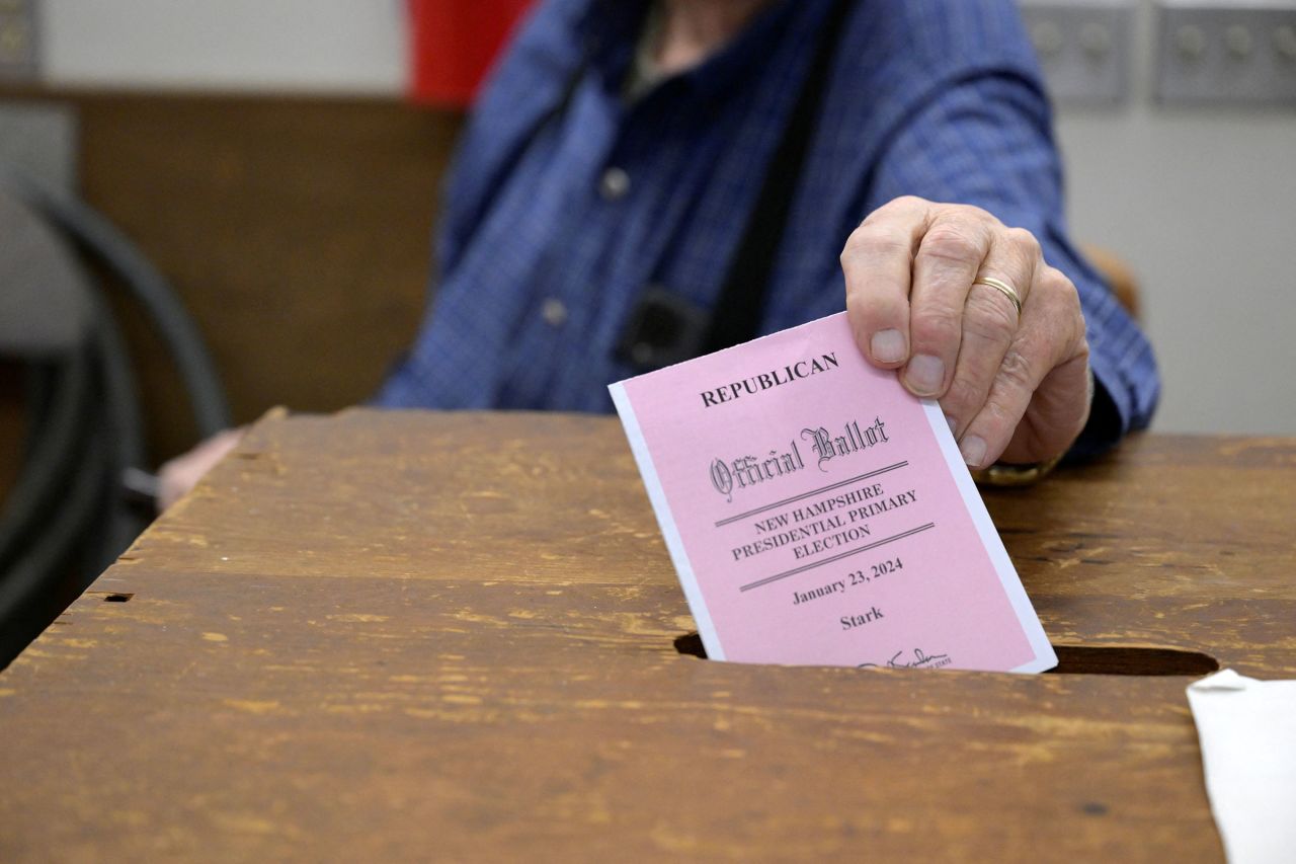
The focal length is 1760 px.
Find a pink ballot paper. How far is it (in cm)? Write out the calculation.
Pixel: (823, 512)
Opposite edges: (640, 375), (1037, 671)
Size in the image = √((1037 − 640)² + (671 − 375)²) = 495 px
Actual size ≈ 16.3 cm
Distance = focal length × actual size ÷ size in the image = 1760 × 16.3 ÷ 495 = 58.0 cm
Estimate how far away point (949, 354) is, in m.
0.593
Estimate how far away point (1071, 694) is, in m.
0.559
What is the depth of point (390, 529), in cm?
67.6
